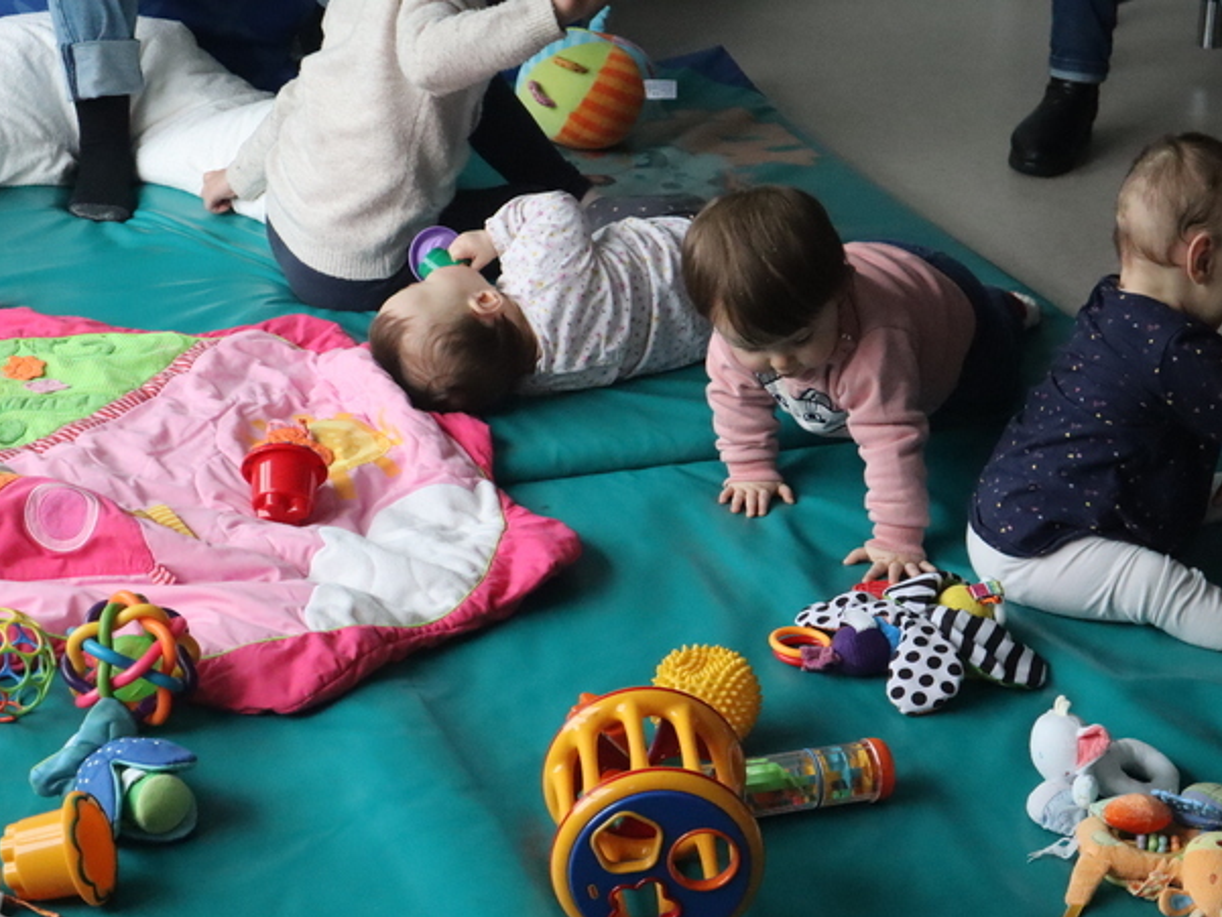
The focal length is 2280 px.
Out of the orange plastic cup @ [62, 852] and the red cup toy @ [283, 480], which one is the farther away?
the red cup toy

